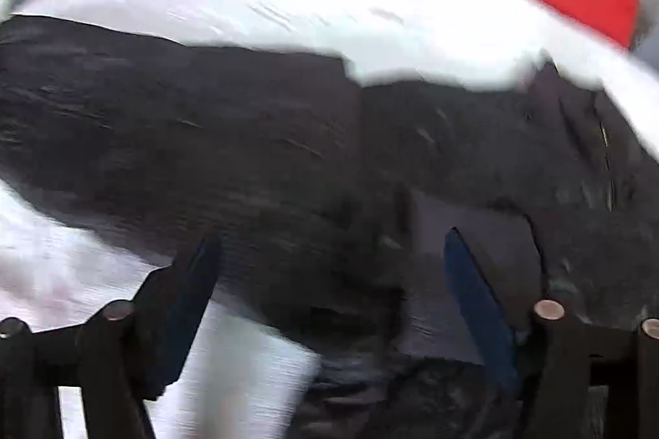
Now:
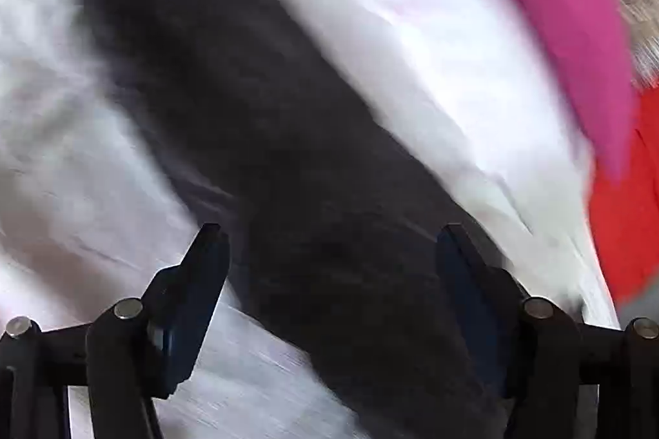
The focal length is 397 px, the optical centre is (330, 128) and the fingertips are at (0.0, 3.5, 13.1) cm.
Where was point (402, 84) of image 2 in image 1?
[209, 1]
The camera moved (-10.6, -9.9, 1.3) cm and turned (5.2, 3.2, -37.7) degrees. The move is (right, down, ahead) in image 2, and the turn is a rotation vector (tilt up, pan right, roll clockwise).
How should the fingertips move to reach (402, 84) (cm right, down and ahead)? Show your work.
In image 1: (209, 1)
Lens distortion: small
Corrected for the turn = (209, 1) rotated by (-5.2, -3.2, 37.7) degrees = (281, -17)
Disparity in x = 281 − 402 = -121 px
Pixels from centre = 281 − 330 = -49 px
Depth = (focal length × move right − pixels from centre × move ahead) ÷ disparity = (397 × (-10.6) − (-49) × 1.3) ÷ (-121) = (-4208.2 − (-63.7)) ÷ (-121) = -4144.5 ÷ (-121) = 34.3 cm
Right of the camera ≈ 6.4 cm
Down from the camera ≈ -3.9 cm
Offset = (right, down, depth) − fingertips = (6.4, -3.9, 34.3) − (0.0, 3.5, 13.1) = (6.4, -7.4, 21.2) cm
Would the fingertips close on that exact spot? no
